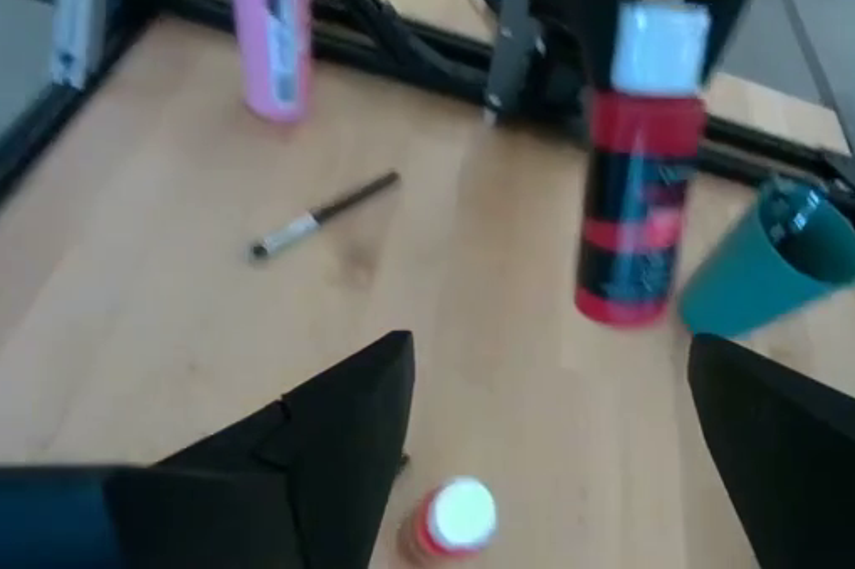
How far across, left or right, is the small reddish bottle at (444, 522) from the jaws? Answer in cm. 3.7 cm left
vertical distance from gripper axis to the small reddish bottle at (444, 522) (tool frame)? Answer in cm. 12.9 cm down
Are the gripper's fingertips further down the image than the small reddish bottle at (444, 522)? no
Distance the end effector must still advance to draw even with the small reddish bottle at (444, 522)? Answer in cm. 8.1 cm
